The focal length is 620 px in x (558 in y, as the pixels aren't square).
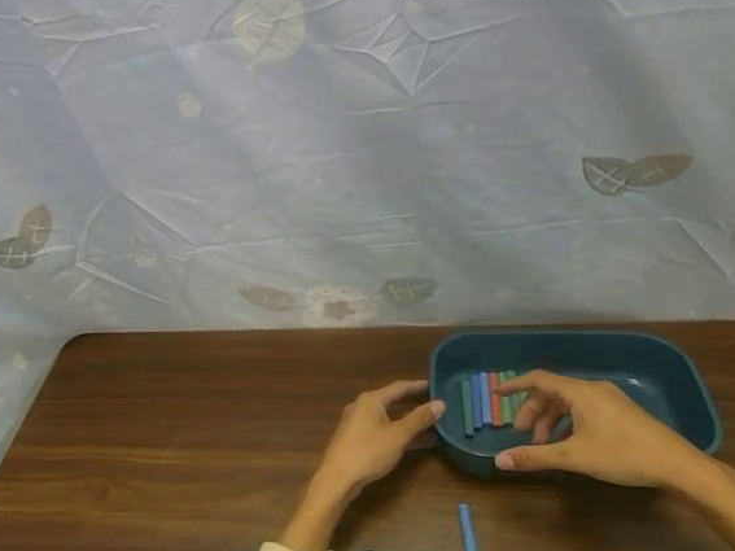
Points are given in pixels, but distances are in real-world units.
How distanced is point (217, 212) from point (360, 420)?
0.280 meters

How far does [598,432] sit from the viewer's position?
488 mm

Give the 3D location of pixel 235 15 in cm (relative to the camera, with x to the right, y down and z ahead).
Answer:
(-10.6, -23.1, 49.3)

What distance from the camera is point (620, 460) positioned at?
1.536 feet

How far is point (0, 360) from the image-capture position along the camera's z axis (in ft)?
2.237

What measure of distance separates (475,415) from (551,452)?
0.172 metres

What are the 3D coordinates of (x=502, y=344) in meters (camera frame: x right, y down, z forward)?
(0.148, 0.085, 0.721)

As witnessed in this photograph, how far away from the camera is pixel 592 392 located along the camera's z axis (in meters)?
0.503

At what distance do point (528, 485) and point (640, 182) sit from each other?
334 mm

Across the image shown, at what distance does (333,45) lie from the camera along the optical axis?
0.510 meters

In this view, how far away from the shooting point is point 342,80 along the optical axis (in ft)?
1.752

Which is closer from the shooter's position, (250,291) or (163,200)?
(163,200)

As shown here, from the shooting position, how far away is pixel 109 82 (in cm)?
52.5

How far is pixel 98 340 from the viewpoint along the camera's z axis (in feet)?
2.681

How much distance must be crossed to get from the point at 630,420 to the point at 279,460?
1.116 ft

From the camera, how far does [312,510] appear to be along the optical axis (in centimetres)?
50.0

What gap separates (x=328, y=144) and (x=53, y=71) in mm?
251

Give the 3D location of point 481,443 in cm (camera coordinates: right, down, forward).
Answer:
(11.1, 18.5, 63.7)

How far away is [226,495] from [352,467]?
6.77 inches
